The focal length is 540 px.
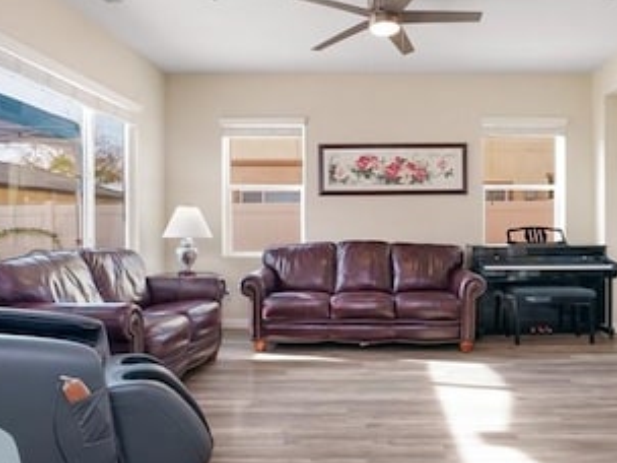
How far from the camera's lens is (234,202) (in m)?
5.83

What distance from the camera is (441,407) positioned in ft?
9.79

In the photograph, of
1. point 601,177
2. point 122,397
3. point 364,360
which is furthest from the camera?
point 601,177

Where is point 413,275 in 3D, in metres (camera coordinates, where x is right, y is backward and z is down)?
(1.00, -4.94, 0.41)

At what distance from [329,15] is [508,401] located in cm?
286

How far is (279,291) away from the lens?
5.03 meters

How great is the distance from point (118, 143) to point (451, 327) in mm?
3316

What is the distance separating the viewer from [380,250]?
5110 mm

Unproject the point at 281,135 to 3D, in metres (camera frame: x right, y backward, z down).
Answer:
(-0.24, -5.62, -0.99)

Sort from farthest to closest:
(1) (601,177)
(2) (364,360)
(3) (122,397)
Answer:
(1) (601,177), (2) (364,360), (3) (122,397)

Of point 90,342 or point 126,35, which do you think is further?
point 126,35

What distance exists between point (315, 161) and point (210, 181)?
3.66 ft

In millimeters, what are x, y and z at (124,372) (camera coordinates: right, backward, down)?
(-710, -2249, 562)

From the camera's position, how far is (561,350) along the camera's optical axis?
13.8 feet

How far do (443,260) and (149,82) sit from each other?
327cm

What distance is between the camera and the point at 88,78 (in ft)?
13.9

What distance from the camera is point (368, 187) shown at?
552 cm

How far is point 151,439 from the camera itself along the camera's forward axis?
82.0 inches

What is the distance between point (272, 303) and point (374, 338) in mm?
905

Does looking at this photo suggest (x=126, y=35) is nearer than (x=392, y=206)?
Yes

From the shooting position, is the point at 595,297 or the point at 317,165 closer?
the point at 595,297

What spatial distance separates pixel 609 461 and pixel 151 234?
4.44 meters

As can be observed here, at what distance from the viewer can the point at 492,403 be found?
3.00 meters
